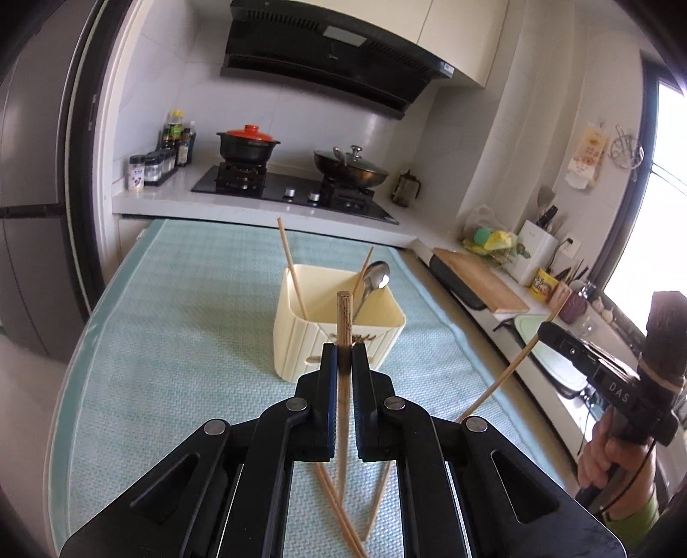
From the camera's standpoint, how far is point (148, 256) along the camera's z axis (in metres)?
0.49

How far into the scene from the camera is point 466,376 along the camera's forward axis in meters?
0.48

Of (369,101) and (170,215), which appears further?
(369,101)

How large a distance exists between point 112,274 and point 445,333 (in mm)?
996

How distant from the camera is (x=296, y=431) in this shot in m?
0.07

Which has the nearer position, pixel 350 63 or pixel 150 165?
pixel 150 165

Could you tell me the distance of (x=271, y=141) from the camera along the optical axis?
851 mm

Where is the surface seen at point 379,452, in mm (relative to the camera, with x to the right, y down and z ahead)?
(11, 49, 66)

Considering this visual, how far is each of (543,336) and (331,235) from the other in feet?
2.37

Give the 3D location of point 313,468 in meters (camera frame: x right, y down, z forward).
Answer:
(-0.034, 0.223, 0.264)

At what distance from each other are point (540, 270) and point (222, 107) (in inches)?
61.31

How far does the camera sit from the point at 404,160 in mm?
1341

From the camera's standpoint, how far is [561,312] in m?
0.78

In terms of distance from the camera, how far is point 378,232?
0.88 meters

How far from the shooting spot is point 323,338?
32.0cm

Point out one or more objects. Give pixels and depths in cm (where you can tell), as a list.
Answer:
- dark-grained chopstick (343, 310)
- metal spoon (376, 277): 43.2 cm
- teal mat (180, 343): 35.1 cm
- cream holder (299, 338): 31.4 cm

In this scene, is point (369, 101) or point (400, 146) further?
point (400, 146)

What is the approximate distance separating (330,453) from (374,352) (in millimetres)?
296
